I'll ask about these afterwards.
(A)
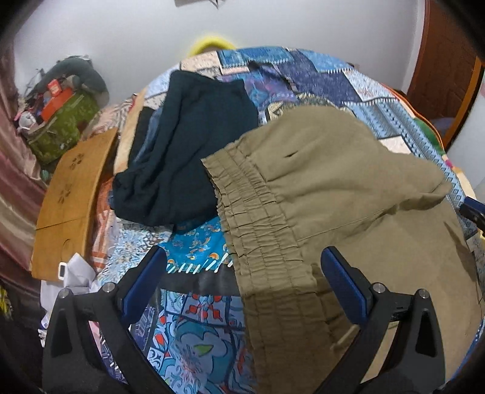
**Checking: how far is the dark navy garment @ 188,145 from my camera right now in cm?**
About 30.2 cm

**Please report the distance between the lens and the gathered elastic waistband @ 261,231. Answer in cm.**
About 15.7 cm

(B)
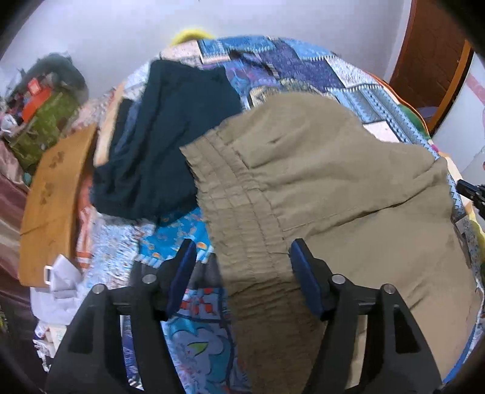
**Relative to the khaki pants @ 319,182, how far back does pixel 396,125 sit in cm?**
About 14.4 cm

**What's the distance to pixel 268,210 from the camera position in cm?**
About 15.0 cm

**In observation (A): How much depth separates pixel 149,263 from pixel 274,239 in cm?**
About 6.3 cm

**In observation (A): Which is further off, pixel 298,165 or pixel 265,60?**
Pixel 265,60

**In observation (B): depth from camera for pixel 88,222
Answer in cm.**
About 31.0 cm

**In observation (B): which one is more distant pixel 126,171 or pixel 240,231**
Pixel 126,171

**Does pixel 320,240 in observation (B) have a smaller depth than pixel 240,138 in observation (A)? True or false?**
True

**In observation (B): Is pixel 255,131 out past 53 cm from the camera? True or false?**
False

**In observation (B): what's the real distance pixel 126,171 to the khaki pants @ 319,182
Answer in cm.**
About 24.8 cm

